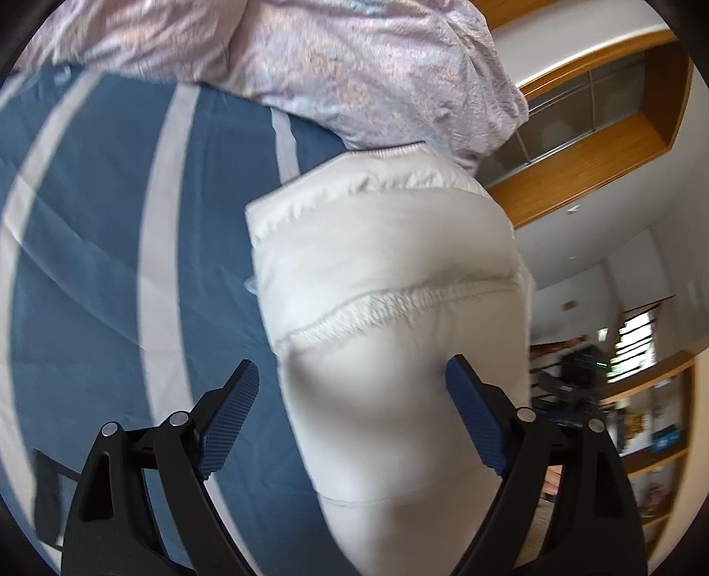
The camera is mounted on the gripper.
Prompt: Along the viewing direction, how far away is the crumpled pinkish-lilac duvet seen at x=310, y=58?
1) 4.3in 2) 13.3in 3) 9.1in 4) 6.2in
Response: 3)

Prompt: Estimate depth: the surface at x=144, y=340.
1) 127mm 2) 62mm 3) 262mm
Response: 1)

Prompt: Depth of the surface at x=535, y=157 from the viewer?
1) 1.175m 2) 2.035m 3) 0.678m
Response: 1)

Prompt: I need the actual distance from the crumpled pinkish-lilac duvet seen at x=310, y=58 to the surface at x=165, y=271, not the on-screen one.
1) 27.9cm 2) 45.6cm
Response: 1)

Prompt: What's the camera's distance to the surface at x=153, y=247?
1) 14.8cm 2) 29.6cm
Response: 1)

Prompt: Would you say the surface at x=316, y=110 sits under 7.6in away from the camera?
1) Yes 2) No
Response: 2)

